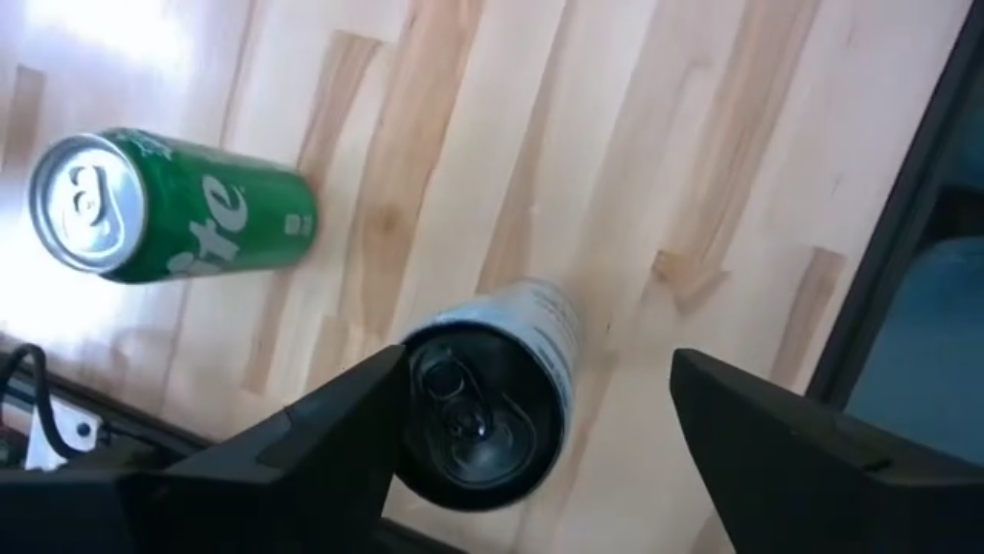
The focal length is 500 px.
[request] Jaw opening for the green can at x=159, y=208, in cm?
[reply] About 6.1 cm.
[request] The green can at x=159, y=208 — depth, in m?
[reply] About 0.193 m.
